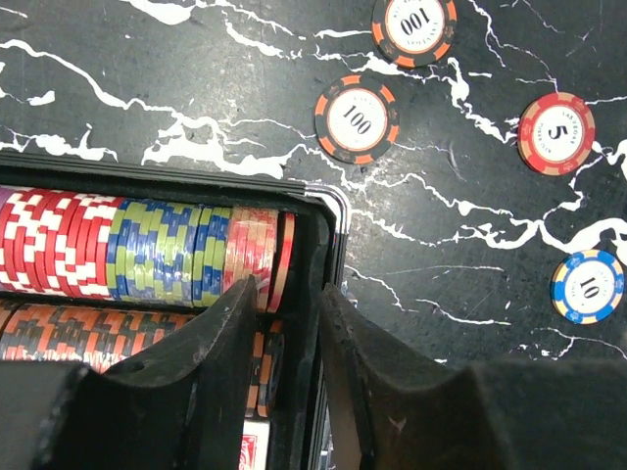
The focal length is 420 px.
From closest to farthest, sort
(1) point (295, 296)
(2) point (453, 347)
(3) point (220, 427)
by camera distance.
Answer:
1. (3) point (220, 427)
2. (1) point (295, 296)
3. (2) point (453, 347)

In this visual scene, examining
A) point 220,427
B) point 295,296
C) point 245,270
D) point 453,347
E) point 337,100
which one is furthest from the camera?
point 453,347

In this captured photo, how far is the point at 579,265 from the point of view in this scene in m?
0.225

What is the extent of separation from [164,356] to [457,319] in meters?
0.176

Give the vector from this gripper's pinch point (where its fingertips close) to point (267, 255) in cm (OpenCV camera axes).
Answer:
(-0.6, -1.2, 0.1)

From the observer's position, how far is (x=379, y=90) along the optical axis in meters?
0.195

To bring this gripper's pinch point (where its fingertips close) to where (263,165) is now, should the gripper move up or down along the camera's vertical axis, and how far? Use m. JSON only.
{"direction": "up", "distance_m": 0.051}

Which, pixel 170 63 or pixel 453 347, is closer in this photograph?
pixel 170 63

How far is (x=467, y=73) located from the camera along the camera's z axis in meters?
0.205

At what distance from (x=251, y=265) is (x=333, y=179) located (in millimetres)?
71

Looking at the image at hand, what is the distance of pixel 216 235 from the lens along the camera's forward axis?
149mm

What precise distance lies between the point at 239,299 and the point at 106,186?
0.263 ft

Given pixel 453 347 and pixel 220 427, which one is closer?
pixel 220 427

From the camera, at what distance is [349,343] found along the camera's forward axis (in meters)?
0.089

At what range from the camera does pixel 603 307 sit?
230 mm

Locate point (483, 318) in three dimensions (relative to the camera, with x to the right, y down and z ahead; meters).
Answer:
(0.088, 0.043, 0.223)

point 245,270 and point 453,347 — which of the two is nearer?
point 245,270

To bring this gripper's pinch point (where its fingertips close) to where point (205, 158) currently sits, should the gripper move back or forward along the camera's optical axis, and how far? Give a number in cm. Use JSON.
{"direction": "forward", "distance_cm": 4.1}

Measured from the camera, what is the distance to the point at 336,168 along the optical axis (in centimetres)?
20.0

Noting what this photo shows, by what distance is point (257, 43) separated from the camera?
187 mm

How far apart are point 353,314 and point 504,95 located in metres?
0.157

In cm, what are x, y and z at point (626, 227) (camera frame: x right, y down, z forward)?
(16.4, -0.4, 22.9)

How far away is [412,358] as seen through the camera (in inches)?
3.19

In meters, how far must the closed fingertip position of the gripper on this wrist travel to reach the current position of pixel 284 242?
0.017

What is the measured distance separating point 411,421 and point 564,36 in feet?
0.746

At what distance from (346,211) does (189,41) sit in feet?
0.336

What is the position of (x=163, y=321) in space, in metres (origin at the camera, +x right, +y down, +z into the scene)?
(-0.058, 0.033, 0.158)
